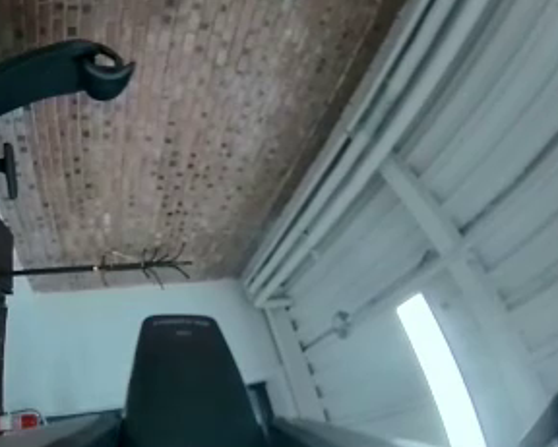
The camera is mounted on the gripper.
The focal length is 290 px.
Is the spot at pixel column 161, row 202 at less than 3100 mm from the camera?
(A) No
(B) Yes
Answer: B
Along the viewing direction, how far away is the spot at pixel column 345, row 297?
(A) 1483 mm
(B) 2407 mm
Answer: B
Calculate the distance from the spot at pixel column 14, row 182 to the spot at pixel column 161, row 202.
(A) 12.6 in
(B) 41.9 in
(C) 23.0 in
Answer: B
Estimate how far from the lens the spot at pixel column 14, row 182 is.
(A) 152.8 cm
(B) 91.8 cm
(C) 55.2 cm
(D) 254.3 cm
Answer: B
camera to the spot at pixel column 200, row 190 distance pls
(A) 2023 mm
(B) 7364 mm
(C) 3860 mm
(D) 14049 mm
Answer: A
